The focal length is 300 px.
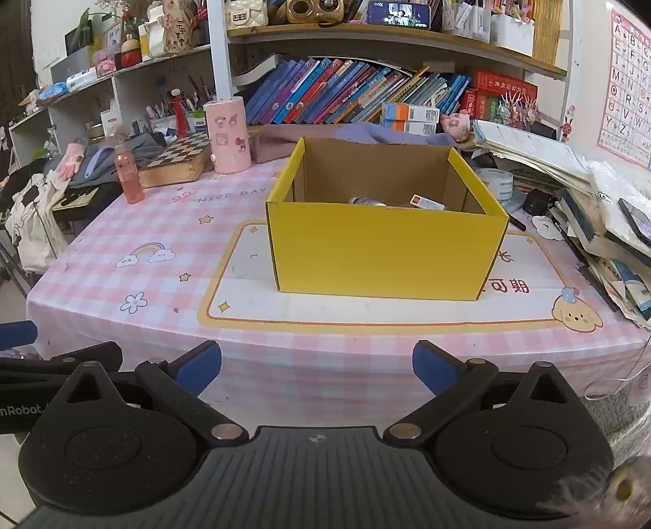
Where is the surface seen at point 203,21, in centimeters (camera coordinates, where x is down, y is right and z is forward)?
(-72.4, -32.3, 61.7)

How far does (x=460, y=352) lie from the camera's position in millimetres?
285

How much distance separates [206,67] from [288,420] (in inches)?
43.19

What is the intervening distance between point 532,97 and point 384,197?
0.686 m

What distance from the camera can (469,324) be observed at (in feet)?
1.019

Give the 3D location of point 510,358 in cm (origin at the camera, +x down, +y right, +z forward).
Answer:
(9.8, 21.9, 27.8)

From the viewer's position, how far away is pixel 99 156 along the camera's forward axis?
657 millimetres

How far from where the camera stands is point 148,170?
593 mm

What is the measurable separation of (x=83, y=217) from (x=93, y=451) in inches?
31.01

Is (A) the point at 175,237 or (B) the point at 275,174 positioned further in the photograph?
(B) the point at 275,174

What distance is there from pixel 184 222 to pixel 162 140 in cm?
48.7

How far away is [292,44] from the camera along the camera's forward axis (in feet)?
2.523

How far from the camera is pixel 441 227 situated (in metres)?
0.273

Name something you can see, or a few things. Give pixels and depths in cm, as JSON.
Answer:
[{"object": "pink checked table", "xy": [122, 281], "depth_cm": 38.0}]

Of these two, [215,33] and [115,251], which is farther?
[215,33]

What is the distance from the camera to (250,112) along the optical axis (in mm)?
787

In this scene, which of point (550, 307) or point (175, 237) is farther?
point (175, 237)

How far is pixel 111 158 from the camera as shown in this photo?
655mm
